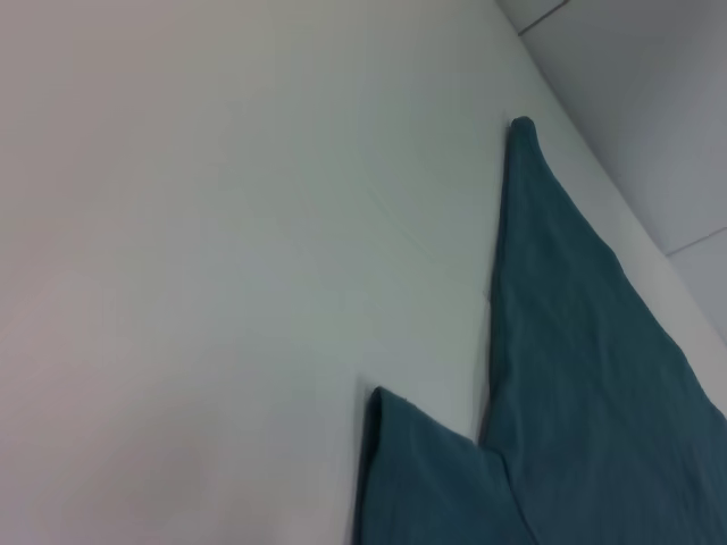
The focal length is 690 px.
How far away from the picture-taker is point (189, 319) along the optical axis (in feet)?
0.708

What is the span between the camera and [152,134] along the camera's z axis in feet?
0.790

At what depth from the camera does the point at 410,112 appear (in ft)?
1.485

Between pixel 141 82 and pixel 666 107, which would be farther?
pixel 666 107

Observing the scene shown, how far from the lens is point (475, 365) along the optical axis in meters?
0.354

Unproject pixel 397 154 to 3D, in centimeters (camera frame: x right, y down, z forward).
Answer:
(2.4, -7.1, 40.3)

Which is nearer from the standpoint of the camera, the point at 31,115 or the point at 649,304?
the point at 31,115

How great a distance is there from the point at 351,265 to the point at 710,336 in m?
0.827

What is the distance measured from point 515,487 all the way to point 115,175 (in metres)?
0.223

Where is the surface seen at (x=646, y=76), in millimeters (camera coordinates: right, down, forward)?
(347, -240, 835)

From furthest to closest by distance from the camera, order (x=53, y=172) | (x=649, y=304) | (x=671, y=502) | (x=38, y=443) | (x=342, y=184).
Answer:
(x=649, y=304)
(x=671, y=502)
(x=342, y=184)
(x=53, y=172)
(x=38, y=443)

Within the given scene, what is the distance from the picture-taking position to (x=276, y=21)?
14.05 inches

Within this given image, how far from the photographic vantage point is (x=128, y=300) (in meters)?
0.201

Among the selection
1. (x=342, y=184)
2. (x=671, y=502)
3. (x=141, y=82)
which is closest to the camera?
(x=141, y=82)

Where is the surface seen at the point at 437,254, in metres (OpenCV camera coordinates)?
(0.045, -0.012, 0.381)

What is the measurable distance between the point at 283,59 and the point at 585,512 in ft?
0.906

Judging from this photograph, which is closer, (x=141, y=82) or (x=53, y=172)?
(x=53, y=172)

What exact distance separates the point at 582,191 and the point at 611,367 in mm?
277

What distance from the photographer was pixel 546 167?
61.9 cm

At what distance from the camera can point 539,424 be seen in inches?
14.41

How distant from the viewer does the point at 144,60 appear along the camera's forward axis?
0.840ft

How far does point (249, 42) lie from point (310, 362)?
0.162 metres

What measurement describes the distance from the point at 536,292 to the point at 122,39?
31.8 centimetres
